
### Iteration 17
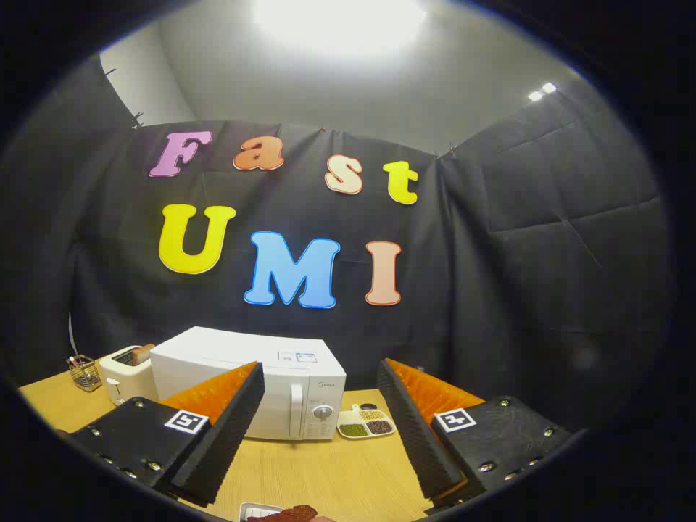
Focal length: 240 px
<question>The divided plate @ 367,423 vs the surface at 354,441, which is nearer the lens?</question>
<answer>the surface at 354,441</answer>
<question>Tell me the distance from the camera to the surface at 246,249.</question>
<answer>roughly 80.8 centimetres</answer>
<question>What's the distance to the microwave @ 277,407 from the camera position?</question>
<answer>roughly 34.8 centimetres</answer>
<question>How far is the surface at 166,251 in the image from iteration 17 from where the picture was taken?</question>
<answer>roughly 70.2 centimetres</answer>

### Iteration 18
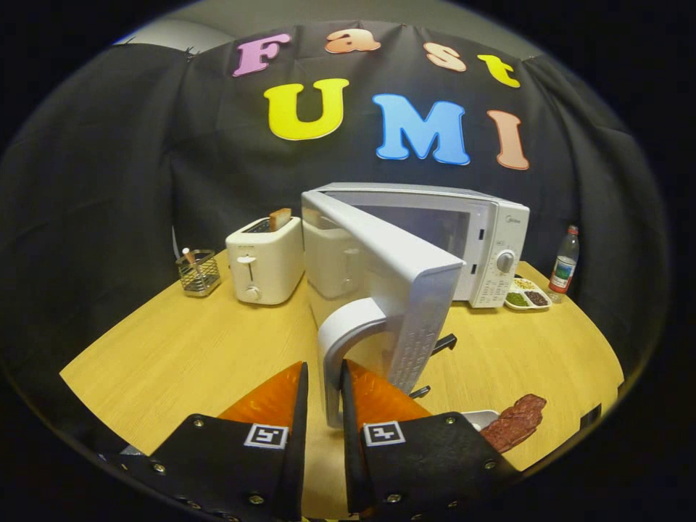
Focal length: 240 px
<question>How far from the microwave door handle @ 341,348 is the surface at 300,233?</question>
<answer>roughly 45.4 centimetres</answer>
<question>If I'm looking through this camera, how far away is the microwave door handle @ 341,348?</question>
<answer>roughly 11.7 centimetres</answer>

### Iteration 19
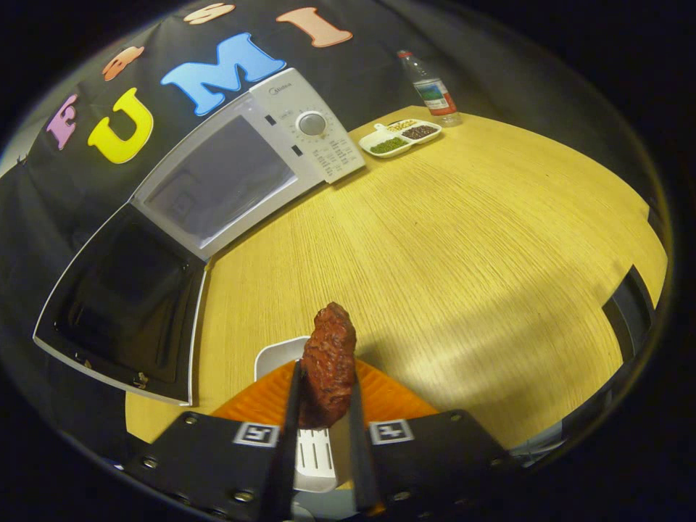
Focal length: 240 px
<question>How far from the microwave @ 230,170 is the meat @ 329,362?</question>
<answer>roughly 37.1 centimetres</answer>
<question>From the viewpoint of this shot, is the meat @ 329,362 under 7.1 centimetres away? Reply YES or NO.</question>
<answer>NO</answer>

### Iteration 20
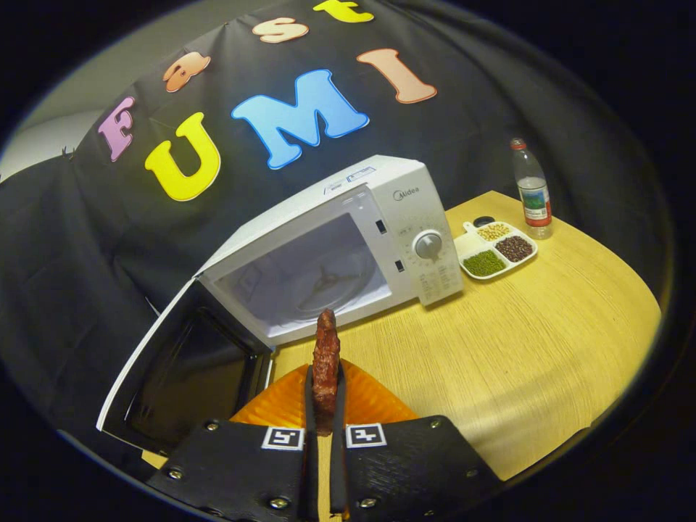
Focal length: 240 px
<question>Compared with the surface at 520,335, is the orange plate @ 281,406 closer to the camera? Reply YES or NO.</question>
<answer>YES</answer>
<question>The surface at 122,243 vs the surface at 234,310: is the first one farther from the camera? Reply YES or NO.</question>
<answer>YES</answer>
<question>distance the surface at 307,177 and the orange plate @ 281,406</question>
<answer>roughly 68.6 centimetres</answer>
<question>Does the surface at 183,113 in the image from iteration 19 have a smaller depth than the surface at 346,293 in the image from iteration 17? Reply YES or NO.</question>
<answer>YES</answer>
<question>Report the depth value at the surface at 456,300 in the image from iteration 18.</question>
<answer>roughly 44.6 centimetres</answer>

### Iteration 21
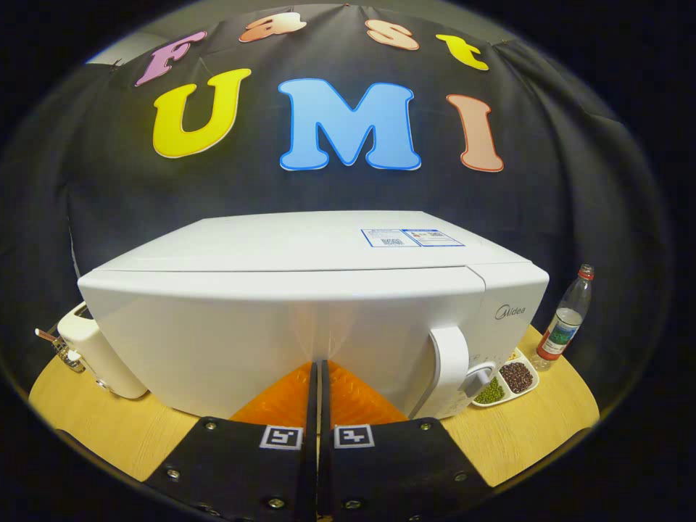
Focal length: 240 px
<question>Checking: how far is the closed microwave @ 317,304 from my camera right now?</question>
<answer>roughly 11.5 centimetres</answer>
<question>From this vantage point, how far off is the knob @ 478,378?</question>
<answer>roughly 14.9 centimetres</answer>
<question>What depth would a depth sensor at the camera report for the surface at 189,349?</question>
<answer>roughly 12.6 centimetres</answer>
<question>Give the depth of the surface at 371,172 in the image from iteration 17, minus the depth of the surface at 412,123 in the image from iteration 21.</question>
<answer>54.5 centimetres</answer>
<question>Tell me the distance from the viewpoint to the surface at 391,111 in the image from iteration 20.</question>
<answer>roughly 56.6 centimetres</answer>
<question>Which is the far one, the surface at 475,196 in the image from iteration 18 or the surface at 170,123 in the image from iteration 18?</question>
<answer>the surface at 170,123 in the image from iteration 18</answer>
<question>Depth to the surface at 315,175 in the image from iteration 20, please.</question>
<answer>roughly 66.0 centimetres</answer>
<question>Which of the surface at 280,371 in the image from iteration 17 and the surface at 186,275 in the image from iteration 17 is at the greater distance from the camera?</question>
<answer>the surface at 186,275 in the image from iteration 17</answer>
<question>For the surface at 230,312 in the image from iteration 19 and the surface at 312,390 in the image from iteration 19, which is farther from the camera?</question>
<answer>the surface at 230,312 in the image from iteration 19</answer>
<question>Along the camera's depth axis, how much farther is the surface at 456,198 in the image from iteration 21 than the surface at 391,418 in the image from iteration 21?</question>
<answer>roughly 47.3 centimetres</answer>
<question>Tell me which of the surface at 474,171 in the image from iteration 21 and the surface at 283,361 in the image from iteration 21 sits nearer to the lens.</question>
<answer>the surface at 283,361 in the image from iteration 21</answer>
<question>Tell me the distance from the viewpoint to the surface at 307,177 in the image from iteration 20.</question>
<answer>roughly 66.2 centimetres</answer>
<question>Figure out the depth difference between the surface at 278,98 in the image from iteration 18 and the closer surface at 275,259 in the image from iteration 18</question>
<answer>roughly 22.1 centimetres</answer>
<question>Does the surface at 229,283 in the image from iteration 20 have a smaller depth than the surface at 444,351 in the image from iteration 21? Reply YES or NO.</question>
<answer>NO</answer>
